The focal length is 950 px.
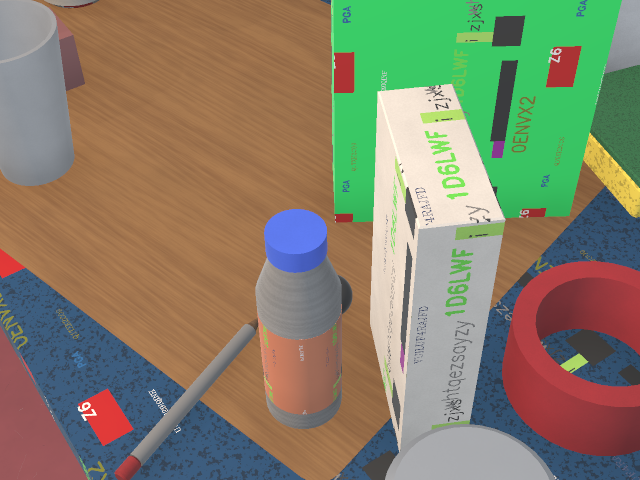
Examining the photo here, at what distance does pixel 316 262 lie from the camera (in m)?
0.453

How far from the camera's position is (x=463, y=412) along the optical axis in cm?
50.4

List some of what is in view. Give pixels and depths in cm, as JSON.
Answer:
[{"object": "cup", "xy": [32, 96], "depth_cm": 62.2}, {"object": "pen", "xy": [186, 402], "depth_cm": 54.2}]

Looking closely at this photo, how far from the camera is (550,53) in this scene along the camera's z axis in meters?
0.553

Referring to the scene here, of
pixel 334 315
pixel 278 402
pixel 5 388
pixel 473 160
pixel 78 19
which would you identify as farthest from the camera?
pixel 5 388

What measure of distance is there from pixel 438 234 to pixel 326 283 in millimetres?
85

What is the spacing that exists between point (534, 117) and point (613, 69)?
0.179 meters

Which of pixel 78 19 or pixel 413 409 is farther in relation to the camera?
pixel 78 19

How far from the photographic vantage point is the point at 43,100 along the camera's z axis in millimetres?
631

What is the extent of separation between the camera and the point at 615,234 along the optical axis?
0.640 metres

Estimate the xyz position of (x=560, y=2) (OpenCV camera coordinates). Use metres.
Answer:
(0.133, -0.132, 0.528)

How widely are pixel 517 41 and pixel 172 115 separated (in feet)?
0.967

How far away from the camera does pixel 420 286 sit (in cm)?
42.4

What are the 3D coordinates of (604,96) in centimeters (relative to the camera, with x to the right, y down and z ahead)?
(20.6, -10.4, 68.9)

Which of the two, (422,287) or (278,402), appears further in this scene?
(278,402)

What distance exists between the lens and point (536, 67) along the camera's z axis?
1.837 ft

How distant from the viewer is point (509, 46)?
549 mm

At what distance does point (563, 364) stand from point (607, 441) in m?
0.065
